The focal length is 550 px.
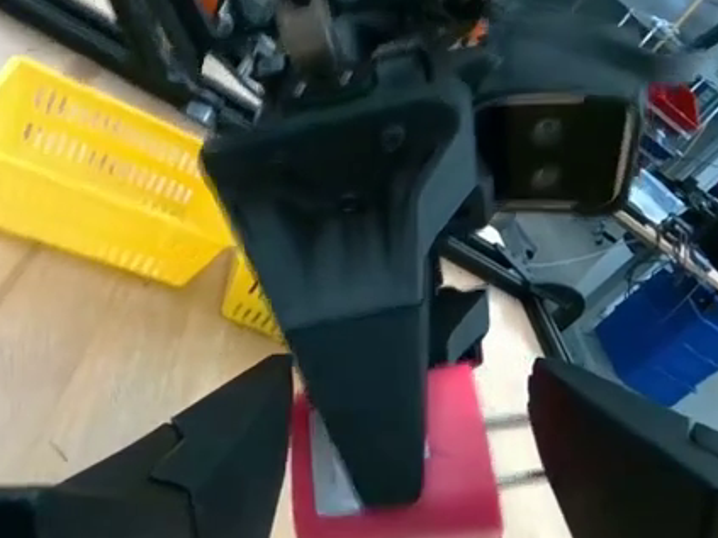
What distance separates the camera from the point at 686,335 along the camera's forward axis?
2.776 metres

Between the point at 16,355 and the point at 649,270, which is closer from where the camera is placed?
the point at 16,355

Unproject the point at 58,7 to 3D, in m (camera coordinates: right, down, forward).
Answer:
(-0.277, -0.241, 0.507)

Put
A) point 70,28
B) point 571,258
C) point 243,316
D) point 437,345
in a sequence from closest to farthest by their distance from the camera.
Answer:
point 437,345, point 243,316, point 70,28, point 571,258

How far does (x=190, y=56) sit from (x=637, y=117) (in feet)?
0.379

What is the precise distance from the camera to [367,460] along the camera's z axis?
3.66 inches

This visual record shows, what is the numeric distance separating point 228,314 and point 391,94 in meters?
0.276

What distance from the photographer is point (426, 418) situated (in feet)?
0.319

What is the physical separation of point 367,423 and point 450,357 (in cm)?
6.2

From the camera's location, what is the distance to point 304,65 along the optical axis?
0.112m

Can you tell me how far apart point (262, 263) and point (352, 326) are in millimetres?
22

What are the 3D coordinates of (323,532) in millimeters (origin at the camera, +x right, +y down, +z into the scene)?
(-6, 47, 96)

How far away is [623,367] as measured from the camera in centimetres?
301.4

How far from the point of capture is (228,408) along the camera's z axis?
0.079 meters

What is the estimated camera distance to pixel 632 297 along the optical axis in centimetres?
311.9

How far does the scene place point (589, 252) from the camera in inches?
144.88

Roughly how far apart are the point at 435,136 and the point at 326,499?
0.234ft

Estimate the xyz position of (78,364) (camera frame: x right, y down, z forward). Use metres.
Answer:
(-0.143, 0.049, 0.278)

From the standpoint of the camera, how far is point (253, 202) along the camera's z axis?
0.113 m

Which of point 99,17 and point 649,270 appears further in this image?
point 649,270

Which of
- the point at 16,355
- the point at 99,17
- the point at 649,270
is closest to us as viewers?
the point at 16,355

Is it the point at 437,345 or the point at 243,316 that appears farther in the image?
the point at 243,316
